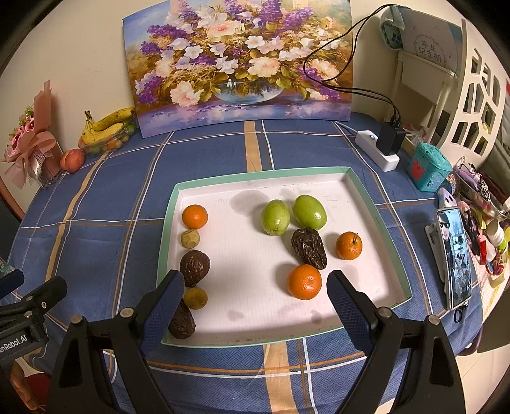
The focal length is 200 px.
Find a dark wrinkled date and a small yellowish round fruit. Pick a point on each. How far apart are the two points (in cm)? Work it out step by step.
Dark wrinkled date: pixel (307, 242), depth ≈ 20.8 cm
Small yellowish round fruit: pixel (195, 298), depth ≈ 18.6 cm
Difference in the image plane ≈ 13.2 cm
Depth difference = 20.8 - 18.6 = 2.2 cm
Total distance = sqrt(difference in the image plane^2 + depth difference^2) = sqrt(13.2^2 + 2.2^2) = 13.4 cm
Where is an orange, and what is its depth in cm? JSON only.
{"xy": [303, 281], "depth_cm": 18.2}
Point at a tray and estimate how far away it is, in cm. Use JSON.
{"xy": [250, 308], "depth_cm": 19.7}
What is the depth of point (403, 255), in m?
0.220
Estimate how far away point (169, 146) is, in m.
0.392
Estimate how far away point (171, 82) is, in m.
0.356
